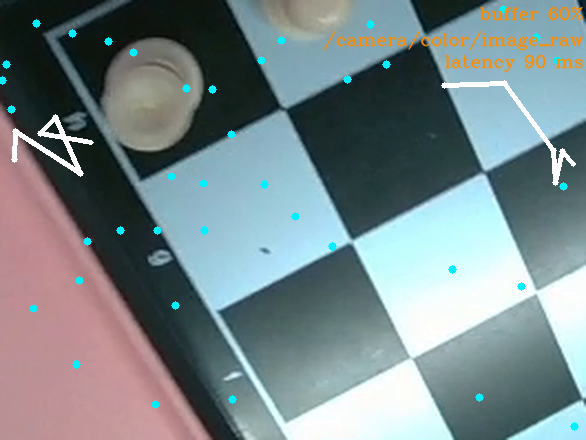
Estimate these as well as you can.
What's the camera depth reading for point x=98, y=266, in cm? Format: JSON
{"answer_cm": 17.7}

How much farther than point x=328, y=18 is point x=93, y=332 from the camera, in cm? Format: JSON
{"answer_cm": 5.5}

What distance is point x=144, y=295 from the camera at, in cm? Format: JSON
{"answer_cm": 18.0}

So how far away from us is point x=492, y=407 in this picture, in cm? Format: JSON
{"answer_cm": 19.9}

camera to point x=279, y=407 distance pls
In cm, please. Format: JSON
{"answer_cm": 19.2}

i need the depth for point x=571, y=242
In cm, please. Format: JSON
{"answer_cm": 18.8}

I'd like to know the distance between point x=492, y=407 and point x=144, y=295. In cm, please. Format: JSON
{"answer_cm": 8.4}

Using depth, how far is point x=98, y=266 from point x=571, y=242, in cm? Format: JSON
{"answer_cm": 10.1}

